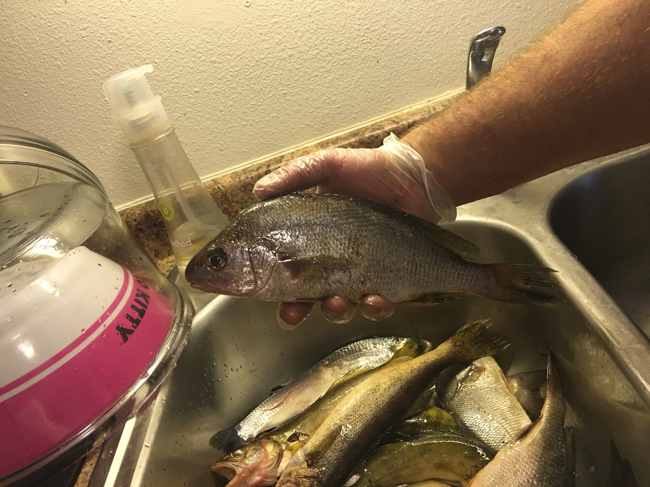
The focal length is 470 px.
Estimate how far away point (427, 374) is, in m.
0.339
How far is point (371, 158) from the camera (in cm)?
36.6
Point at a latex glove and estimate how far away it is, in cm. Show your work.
Location: (368, 183)
Opposite edges: (286, 327), (397, 140)
Apparent span = √((397 - 286)² + (327 - 140)²) = 217 px
Physical span ≈ 17.1 cm
Depth = focal length × physical span / apparent span = 470 × 17.1 / 217 = 37.0 cm
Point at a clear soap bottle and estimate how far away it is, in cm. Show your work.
Location: (164, 165)
Opposite edges: (123, 72), (191, 290)
Apparent span = √((191 - 123)² + (290 - 72)²) = 228 px
Physical span ≈ 18.7 cm
Depth = focal length × physical span / apparent span = 470 × 18.7 / 228 = 38.5 cm
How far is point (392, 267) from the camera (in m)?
0.309
